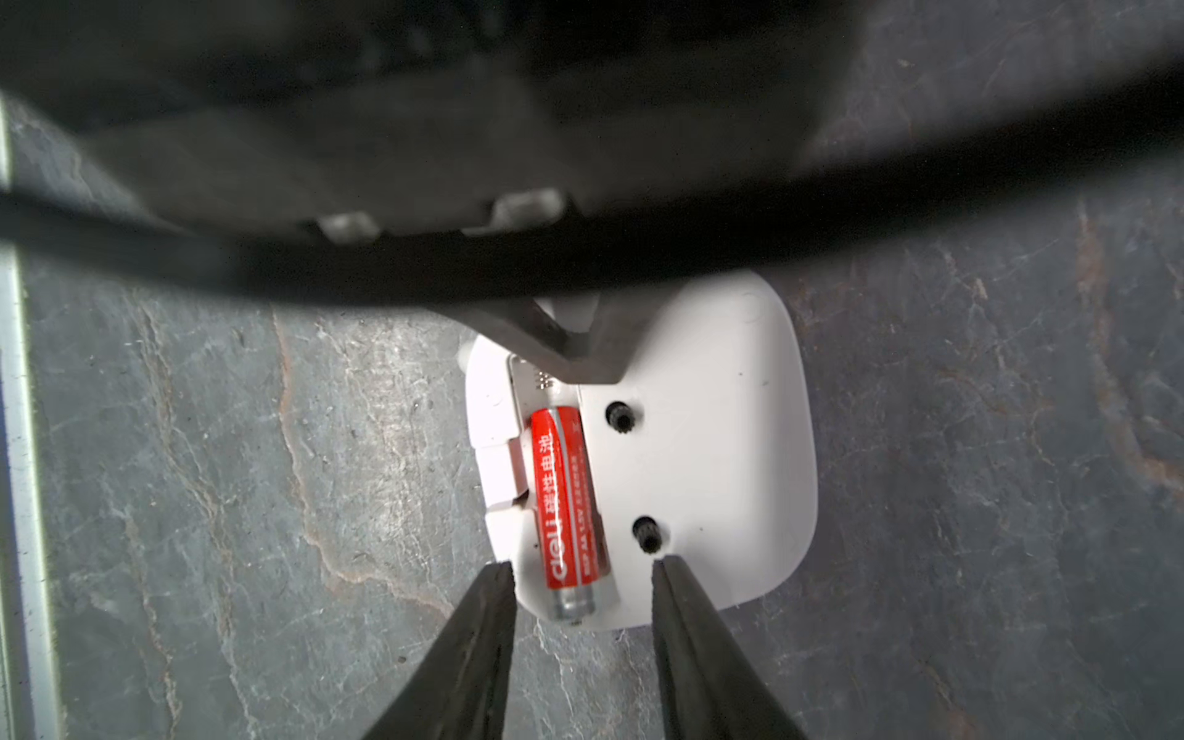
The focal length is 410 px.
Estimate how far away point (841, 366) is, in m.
0.15
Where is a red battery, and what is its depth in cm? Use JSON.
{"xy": [565, 515], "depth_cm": 10.8}
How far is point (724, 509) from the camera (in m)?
0.11
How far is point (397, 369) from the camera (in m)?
0.14
